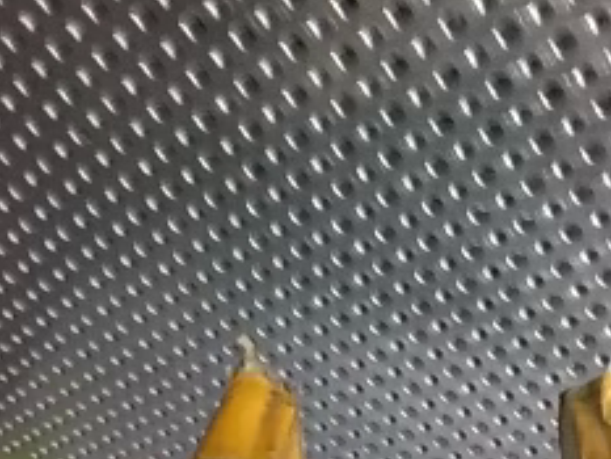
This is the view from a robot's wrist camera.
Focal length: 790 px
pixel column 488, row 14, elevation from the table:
0.00 m.
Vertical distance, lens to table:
0.27 m.
